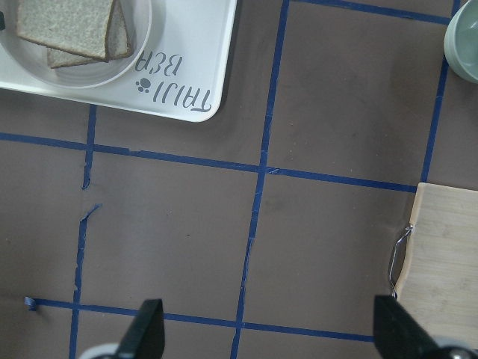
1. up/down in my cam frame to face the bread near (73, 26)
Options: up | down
up
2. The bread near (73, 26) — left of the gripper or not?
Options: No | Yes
Yes
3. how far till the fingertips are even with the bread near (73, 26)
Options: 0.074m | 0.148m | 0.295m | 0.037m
0.295m
